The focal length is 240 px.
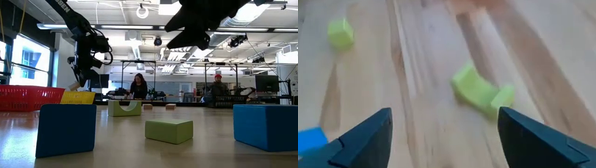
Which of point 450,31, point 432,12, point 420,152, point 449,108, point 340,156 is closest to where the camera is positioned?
point 340,156

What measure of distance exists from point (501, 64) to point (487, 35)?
0.05 metres

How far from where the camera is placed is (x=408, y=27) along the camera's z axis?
35.7 cm

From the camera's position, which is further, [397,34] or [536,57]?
[397,34]

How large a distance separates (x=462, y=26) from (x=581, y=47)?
14.8 cm

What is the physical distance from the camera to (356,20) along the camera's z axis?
15.33 inches

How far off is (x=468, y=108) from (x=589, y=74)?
5.32 inches

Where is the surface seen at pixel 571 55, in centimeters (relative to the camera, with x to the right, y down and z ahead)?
(14.2, -3.2, 28.6)

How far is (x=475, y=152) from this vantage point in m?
0.25

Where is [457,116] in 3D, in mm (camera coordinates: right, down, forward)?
(11, 36, 270)

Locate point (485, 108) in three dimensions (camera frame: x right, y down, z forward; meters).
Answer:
(0.039, 0.026, 0.256)

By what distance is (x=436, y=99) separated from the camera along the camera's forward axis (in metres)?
0.28

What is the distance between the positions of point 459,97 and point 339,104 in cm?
15.8

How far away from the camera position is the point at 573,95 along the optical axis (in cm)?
26.1

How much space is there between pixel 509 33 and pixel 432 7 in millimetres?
129

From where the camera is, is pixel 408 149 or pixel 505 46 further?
pixel 505 46

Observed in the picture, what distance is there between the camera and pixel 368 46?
1.155ft

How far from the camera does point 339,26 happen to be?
1.117 feet

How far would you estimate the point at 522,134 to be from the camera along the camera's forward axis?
0.284ft

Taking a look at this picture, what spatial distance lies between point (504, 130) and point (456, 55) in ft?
0.72

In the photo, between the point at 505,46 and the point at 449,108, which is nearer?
the point at 449,108

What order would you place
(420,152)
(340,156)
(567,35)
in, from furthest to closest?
(567,35) → (420,152) → (340,156)

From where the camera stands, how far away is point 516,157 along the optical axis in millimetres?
92
